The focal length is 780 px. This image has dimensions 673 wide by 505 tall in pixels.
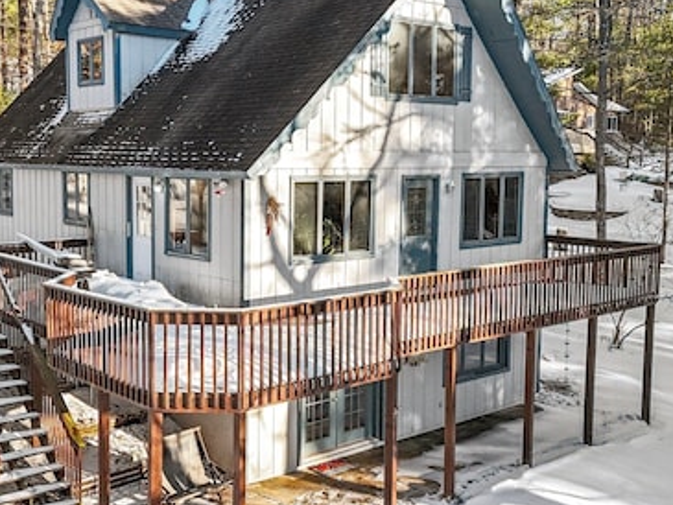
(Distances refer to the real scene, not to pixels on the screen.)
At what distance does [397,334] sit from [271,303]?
215 cm

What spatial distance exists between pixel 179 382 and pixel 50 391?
10.3ft

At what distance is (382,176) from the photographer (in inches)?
506

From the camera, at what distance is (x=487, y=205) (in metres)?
14.9

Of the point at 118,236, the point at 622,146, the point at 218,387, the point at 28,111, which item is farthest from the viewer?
the point at 622,146

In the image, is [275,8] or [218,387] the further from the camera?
[275,8]

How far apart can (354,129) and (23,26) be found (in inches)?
905

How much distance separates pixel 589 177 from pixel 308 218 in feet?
134

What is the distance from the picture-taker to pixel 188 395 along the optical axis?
28.2ft

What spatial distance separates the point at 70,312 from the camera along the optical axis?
9.71 metres

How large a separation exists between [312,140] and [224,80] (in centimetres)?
227

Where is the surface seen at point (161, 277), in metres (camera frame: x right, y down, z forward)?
(-2.84, 0.40, 12.50)

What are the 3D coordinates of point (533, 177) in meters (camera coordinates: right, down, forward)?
(3.83, -1.47, 15.66)

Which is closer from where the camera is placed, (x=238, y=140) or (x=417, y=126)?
(x=238, y=140)

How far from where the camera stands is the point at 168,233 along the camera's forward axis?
12300 mm

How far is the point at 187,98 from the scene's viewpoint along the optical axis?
43.0ft

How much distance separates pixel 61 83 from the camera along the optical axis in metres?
17.2

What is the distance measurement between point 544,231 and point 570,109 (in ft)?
131

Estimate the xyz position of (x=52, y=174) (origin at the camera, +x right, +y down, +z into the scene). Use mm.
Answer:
(-5571, -1536, 14871)

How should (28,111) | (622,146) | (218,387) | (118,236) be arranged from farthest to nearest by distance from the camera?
(622,146) > (28,111) > (118,236) > (218,387)

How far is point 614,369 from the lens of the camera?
758 inches

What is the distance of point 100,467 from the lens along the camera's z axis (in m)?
9.98

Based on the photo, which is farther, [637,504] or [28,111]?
[28,111]
